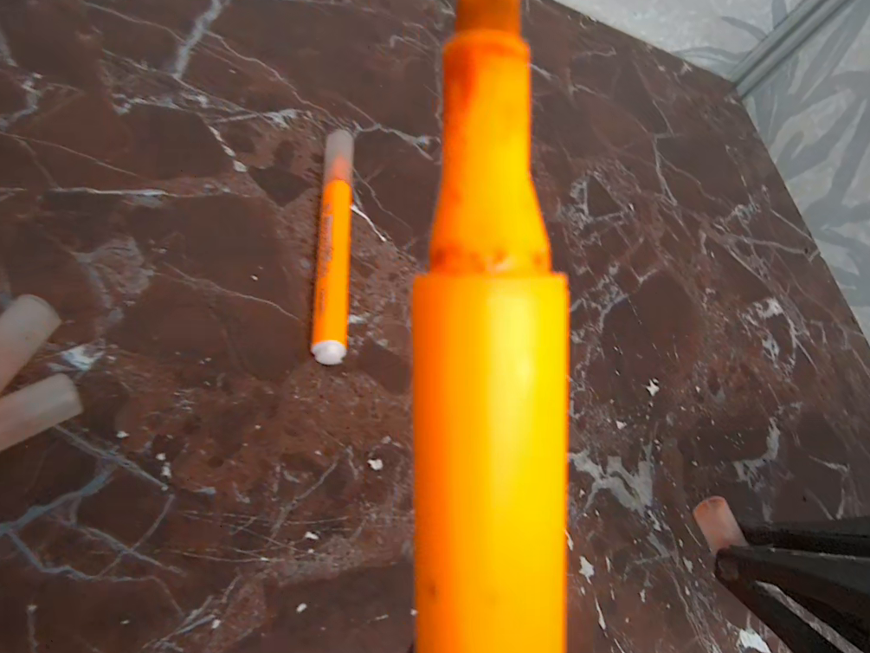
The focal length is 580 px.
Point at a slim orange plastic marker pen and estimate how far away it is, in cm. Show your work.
Position in the image: (493, 309)
Endpoints: (414, 411), (567, 411)
Span in pixels = 567 − 414 = 153 px
Actual span ≈ 1.4 cm
Depth = focal length × actual span / span in pixels = 580 × 1.4 / 153 = 5.3 cm
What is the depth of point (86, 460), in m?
0.211
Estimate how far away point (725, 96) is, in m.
0.755
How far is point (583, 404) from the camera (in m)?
0.366
